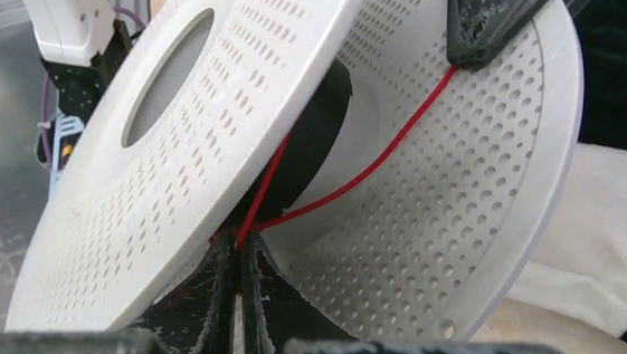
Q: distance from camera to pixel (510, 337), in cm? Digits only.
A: 42.3
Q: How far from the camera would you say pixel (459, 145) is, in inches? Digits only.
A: 5.4
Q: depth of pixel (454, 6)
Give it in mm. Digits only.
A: 153
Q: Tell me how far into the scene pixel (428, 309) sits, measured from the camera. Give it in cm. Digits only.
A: 12.0
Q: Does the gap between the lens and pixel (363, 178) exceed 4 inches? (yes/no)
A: Yes.
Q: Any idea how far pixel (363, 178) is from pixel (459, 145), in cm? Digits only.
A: 3.2
